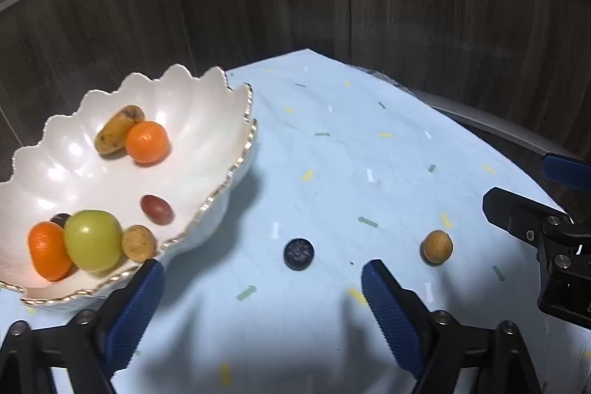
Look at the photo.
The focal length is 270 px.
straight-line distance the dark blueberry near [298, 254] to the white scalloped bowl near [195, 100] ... 19.8 cm.
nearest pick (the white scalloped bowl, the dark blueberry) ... The dark blueberry.
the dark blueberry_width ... 2.1 cm.
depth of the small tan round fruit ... 14.9 cm.
